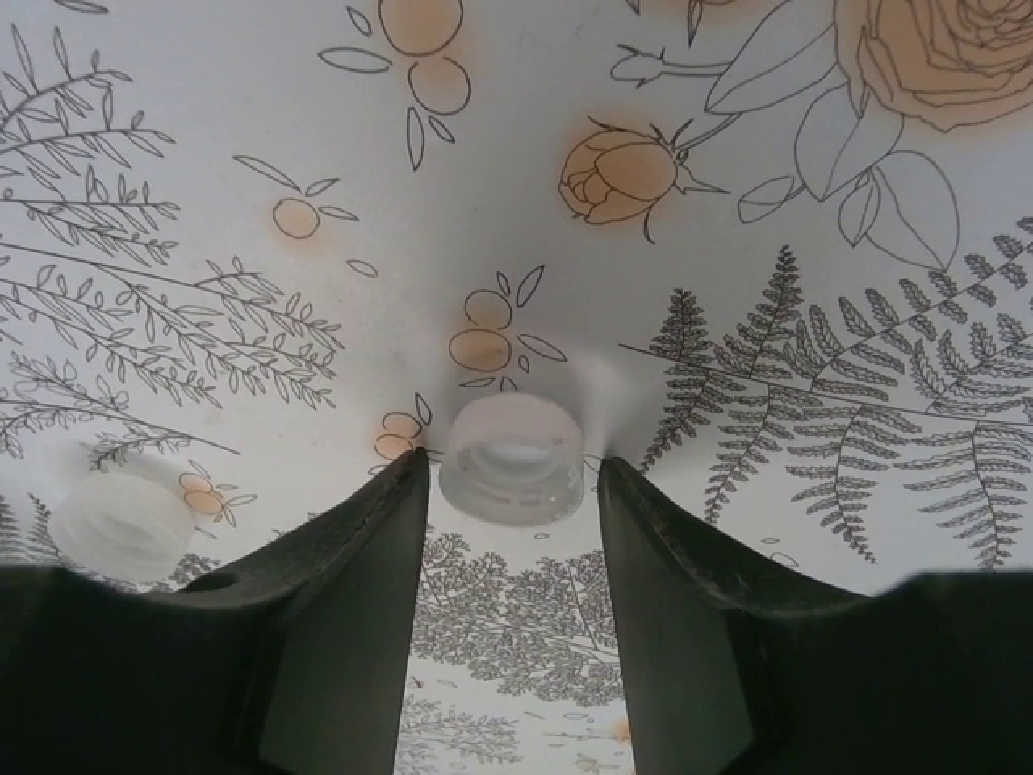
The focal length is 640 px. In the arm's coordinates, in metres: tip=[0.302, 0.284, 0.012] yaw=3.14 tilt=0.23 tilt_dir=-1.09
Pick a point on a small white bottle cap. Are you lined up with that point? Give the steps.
Small white bottle cap: pixel (514, 464)
Where the gripper would land: (512, 466)
Offset right in the picture ≈ 0.001 m
Offset up in the picture ≈ 0.004 m
Picture right, in the arm's axes = (cos(yaw), sin(yaw)) = (cos(3.14), sin(3.14)) = (-1.000, 0.002)
Picture up, in the arm's axes = (-sin(yaw), cos(yaw)) = (-0.002, -1.000)
Move = offset right × picture right + offset up × picture up = 0.001 × (-1.000, 0.002) + 0.004 × (-0.002, -1.000) = (-0.001, -0.004) m
Goal = tip + move = (0.302, 0.284) + (-0.001, -0.004) = (0.301, 0.280) m
Length of the move = √((-0.001)² + (-0.004)²) = 0.004 m
Lined up (within 0.02 m)? 0.004 < 0.02, so yes
